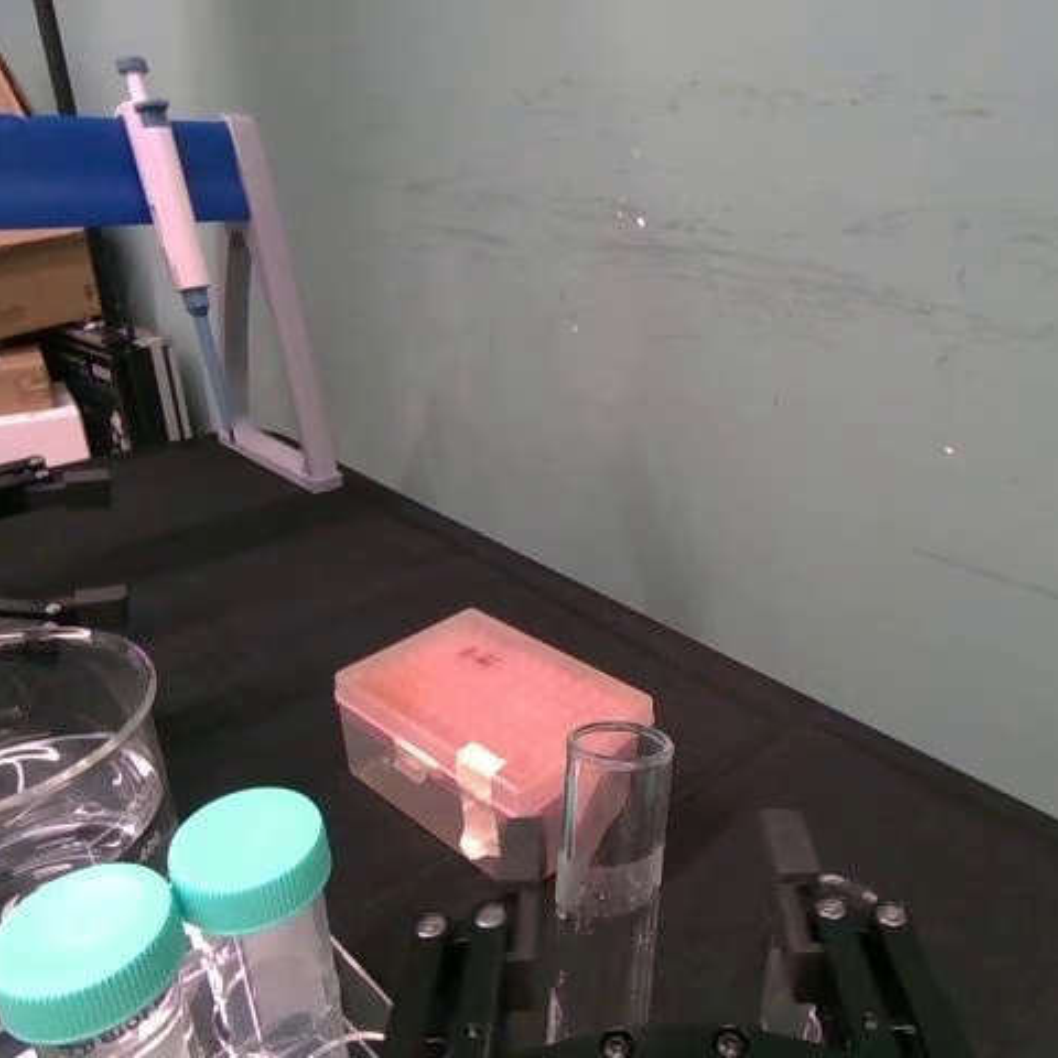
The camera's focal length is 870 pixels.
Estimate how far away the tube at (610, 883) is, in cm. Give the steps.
Real span ≈ 1.7 cm
Opposite edges: (556, 878), (659, 888)
Apparent span = sqrt((659 - 556)^2 + (888 - 878)^2) = 103 px
Distance from the camera = focal length * real span / apparent span = 870 * 1.7 / 103 = 14.4 cm
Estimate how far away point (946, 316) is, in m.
0.629
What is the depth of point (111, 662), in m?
0.276
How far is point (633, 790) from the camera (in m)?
0.139
